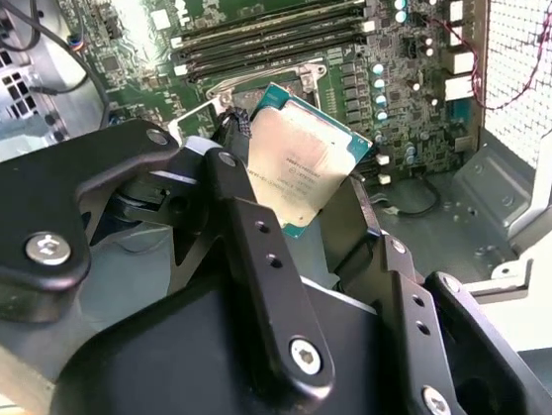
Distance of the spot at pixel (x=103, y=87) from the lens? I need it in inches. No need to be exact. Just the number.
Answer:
13
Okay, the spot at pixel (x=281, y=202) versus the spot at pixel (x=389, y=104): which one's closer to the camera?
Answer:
spot at pixel (x=281, y=202)
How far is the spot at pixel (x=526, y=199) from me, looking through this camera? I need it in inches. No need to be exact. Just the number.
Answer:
10
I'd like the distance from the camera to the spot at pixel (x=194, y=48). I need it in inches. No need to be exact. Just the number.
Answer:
12
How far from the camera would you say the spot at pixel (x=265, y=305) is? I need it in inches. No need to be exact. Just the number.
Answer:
3
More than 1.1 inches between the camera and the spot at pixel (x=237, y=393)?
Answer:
yes
